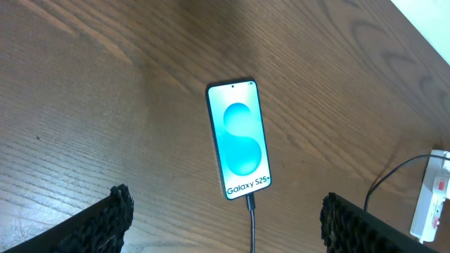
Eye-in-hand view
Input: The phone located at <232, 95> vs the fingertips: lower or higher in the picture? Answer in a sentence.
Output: In the picture, the phone located at <232, 95> appears higher than the fingertips.
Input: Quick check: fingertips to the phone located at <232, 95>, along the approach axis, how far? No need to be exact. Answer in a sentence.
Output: Along the gripper's pointing direction, the phone located at <232, 95> lies ahead of the fingertips by 222 mm.
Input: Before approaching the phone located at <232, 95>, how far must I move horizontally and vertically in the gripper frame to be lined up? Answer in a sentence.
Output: The sideways and vertical offset from the gripper's axis to the phone located at <232, 95> is 8 mm right and 24 mm down.
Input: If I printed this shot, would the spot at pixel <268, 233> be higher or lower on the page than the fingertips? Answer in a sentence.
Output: The spot at pixel <268, 233> is lower in the shot.
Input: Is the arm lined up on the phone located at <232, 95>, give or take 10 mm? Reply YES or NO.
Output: NO.
